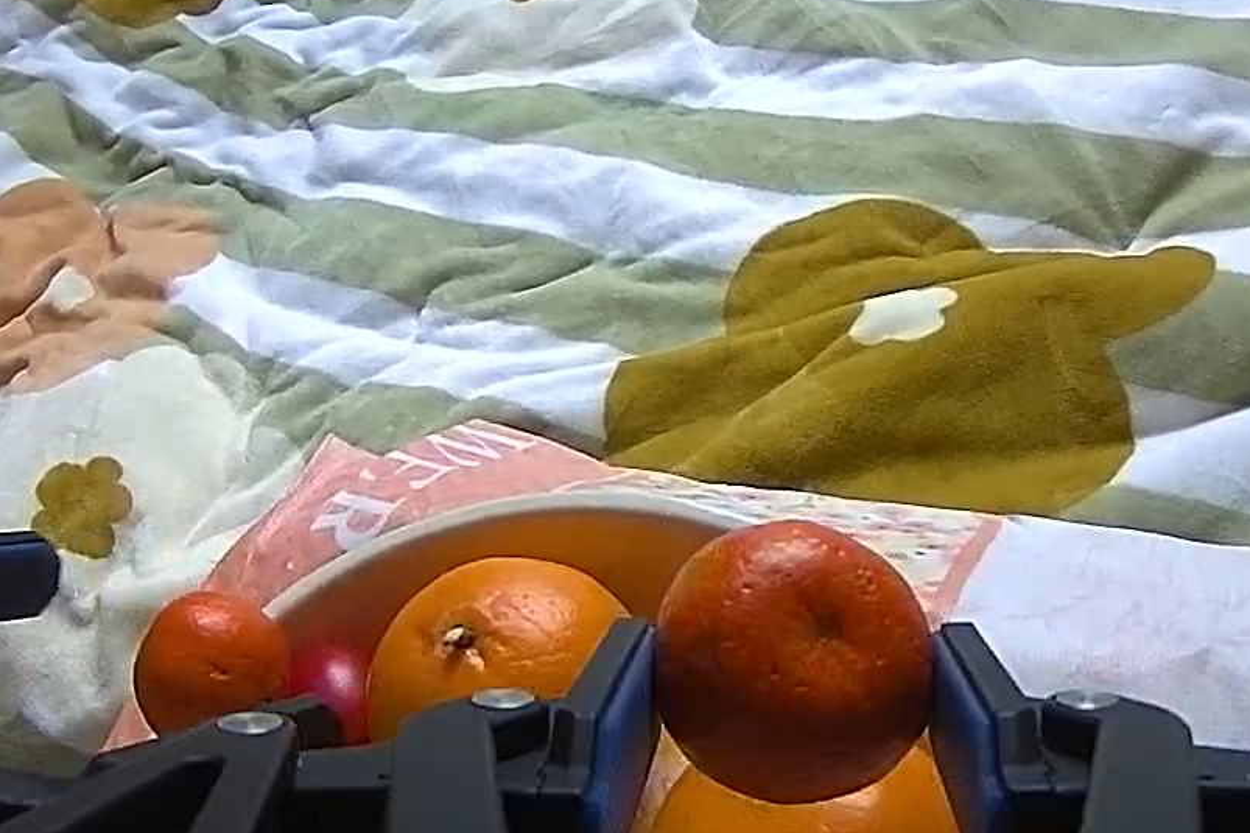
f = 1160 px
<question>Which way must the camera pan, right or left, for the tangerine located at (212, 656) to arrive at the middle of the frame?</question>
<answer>left</answer>
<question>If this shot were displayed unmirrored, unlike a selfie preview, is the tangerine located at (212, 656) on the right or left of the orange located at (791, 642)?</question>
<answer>left</answer>
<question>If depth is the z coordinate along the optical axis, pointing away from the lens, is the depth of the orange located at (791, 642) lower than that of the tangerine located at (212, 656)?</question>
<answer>yes</answer>
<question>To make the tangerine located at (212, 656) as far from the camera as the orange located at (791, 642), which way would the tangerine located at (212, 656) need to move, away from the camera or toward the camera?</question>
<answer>toward the camera</answer>
